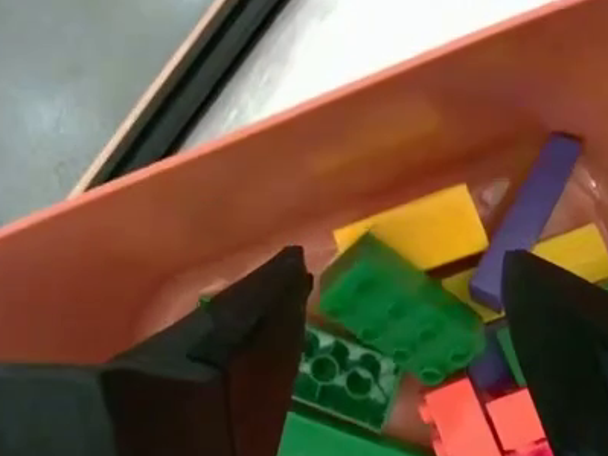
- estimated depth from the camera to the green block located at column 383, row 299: 0.185 metres
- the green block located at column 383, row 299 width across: 0.034 metres
